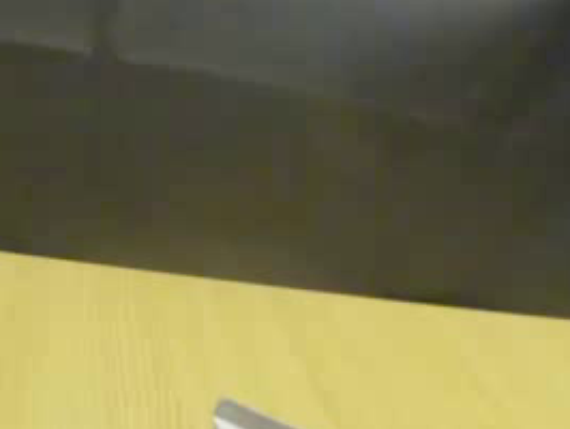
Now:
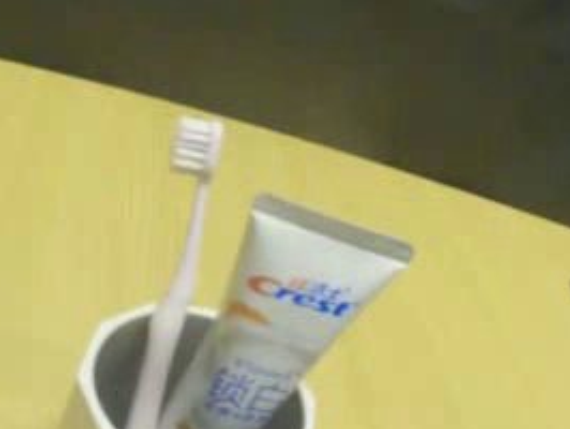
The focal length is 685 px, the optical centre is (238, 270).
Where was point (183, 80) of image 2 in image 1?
[155, 243]
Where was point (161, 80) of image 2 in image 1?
[136, 242]
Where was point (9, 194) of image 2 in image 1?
out of view
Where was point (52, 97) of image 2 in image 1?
[25, 276]
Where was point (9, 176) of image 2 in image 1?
out of view
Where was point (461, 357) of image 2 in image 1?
out of view
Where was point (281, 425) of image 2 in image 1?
out of view
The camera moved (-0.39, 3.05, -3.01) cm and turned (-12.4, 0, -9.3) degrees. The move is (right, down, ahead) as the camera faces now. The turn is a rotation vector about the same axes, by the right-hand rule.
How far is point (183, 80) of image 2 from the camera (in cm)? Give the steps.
Same point in image 1: (155, 243)
Lens distortion: too large to triangulate
Depth by eye ≈ 64.2 cm
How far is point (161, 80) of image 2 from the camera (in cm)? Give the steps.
Same point in image 1: (136, 242)
Lens distortion: too large to triangulate
Depth by eye ≈ 63.9 cm
